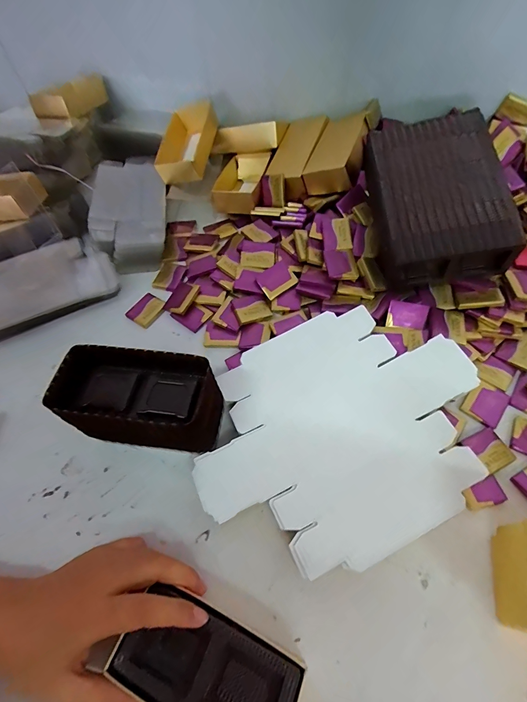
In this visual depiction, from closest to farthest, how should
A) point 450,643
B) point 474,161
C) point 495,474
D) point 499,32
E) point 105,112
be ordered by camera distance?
1. point 450,643
2. point 495,474
3. point 474,161
4. point 499,32
5. point 105,112

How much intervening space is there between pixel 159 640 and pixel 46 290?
37.4 centimetres

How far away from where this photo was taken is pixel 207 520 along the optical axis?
0.283 metres

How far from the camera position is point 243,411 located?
305 millimetres

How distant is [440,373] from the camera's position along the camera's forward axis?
29.8cm

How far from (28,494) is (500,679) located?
0.381 metres

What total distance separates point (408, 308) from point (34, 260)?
16.75 inches

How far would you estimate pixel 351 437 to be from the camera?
0.935ft

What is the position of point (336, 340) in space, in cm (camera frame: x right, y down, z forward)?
(6.9, -1.0, 32.2)

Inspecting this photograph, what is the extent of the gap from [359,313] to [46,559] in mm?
339

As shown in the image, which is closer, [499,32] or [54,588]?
[54,588]

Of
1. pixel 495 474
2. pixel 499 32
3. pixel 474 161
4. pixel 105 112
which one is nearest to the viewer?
pixel 495 474

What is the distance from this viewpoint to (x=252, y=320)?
373mm

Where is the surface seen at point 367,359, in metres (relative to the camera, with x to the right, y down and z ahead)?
(0.095, 0.008, 0.313)

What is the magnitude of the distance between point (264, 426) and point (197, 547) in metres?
0.108

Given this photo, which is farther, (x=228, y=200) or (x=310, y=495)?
(x=228, y=200)

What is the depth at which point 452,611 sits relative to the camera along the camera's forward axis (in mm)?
244

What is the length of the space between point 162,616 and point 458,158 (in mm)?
446

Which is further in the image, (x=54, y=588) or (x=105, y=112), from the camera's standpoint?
(x=105, y=112)

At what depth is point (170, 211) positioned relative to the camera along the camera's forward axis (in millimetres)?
470

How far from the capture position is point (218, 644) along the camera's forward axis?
0.705 feet

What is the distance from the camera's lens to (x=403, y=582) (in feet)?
0.830

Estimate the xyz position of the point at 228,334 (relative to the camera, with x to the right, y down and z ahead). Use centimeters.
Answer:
(-3.8, -1.8, 36.9)
